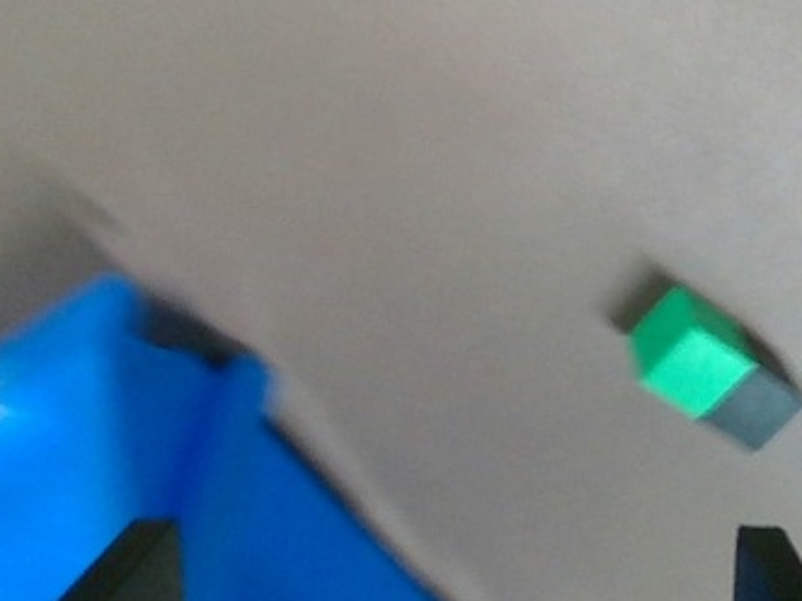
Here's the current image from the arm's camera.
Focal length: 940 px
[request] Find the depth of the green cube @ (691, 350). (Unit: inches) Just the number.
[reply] 14.5
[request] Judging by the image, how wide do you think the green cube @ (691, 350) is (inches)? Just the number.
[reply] 1.8
